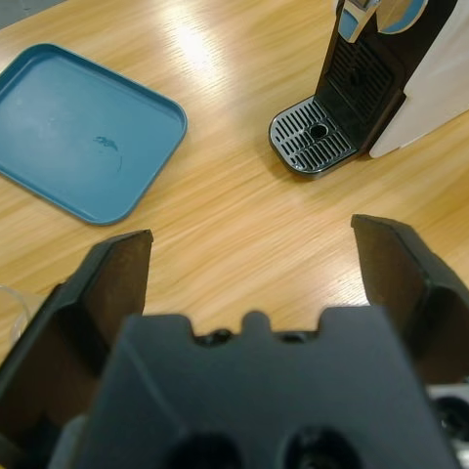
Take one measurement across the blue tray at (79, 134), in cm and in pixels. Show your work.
Physical span ~ 17.1 cm
Edge pixels: (35, 192), (105, 68)
Span in the image = sqrt((105 - 35)**2 + (192 - 68)**2) = 142 px
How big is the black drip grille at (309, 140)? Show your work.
Physical span ~ 8.0 cm
Edge pixels: (288, 109), (327, 167)
Span in the image = sqrt((327 - 288)**2 + (167 - 109)**2) = 70 px
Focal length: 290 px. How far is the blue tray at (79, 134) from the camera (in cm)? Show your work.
Depth = focal length * physical span / span in the image = 290 * 17.1 / 142 = 34.9 cm
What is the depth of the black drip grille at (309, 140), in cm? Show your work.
Depth = focal length * physical span / span in the image = 290 * 8.0 / 70 = 33.1 cm
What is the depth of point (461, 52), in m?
0.21
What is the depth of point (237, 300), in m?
0.29
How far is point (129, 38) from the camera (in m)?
0.37
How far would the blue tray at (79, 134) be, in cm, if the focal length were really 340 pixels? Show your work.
Depth = focal length * physical span / span in the image = 340 * 17.1 / 142 = 40.9 cm
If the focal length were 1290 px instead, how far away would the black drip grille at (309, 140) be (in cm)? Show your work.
Depth = focal length * physical span / span in the image = 1290 * 8.0 / 70 = 147.4 cm
